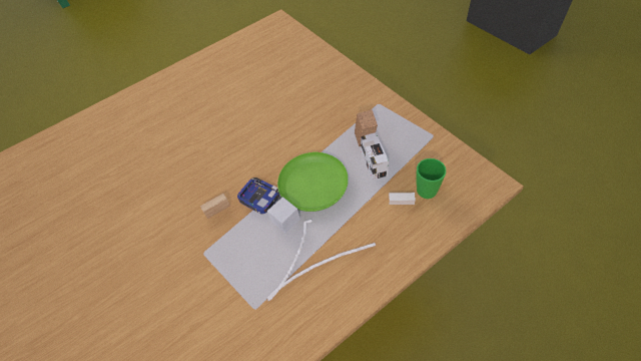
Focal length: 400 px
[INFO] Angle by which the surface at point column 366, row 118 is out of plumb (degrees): 73
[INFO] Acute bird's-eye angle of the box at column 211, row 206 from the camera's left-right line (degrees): 33
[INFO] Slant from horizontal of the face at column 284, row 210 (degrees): 1
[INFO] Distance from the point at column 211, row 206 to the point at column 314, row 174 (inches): 11.1
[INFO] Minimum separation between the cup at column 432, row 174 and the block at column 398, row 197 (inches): 0.5
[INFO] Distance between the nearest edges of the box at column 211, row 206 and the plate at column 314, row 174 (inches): 5.3
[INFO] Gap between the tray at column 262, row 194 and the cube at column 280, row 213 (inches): 1.1
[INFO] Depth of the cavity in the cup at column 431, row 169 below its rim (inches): 3.5
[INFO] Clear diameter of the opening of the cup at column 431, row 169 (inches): 2.5
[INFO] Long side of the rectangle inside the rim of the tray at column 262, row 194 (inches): 3.1
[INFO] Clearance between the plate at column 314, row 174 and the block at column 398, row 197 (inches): 4.2
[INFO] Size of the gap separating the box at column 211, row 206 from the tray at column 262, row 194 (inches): 1.0
